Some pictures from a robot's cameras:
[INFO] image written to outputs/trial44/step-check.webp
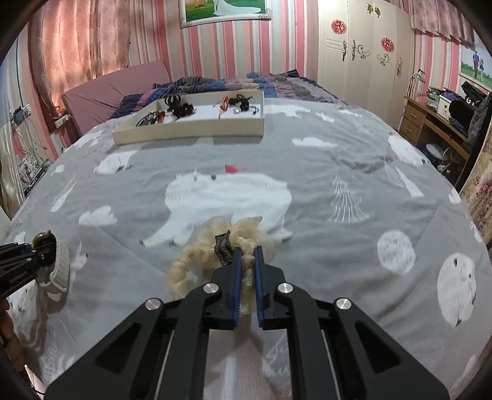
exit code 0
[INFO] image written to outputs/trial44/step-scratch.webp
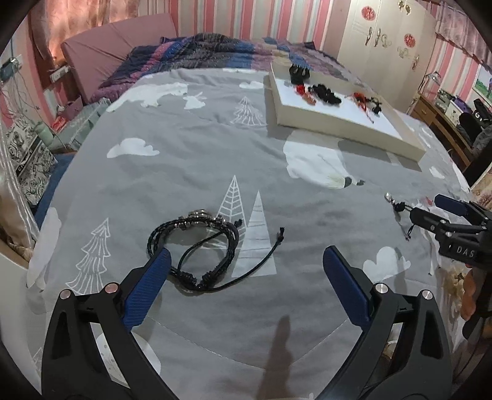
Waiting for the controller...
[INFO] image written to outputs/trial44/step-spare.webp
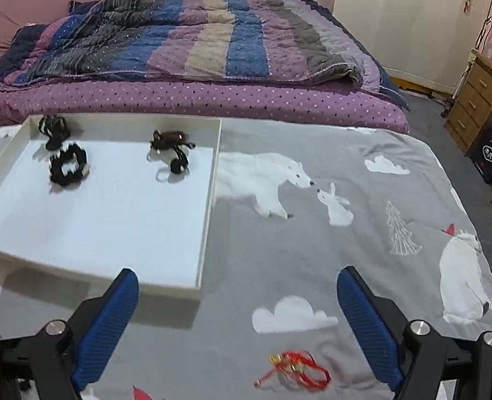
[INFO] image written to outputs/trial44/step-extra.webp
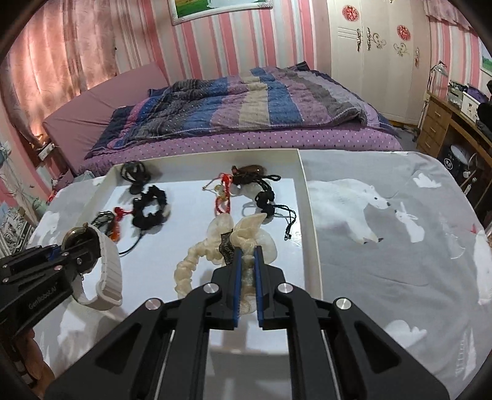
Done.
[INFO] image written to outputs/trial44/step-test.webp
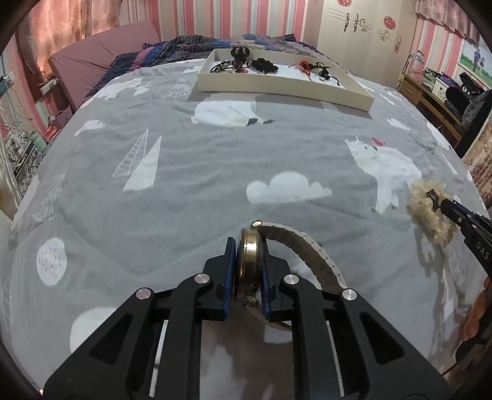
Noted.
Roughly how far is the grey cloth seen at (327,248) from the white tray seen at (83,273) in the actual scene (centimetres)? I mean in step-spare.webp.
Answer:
25.0cm
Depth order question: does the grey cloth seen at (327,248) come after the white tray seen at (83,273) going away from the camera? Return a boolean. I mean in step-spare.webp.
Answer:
True
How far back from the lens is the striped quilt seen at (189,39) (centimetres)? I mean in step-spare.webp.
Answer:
117.0cm
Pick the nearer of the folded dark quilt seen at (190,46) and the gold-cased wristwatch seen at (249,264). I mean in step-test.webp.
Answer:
The gold-cased wristwatch
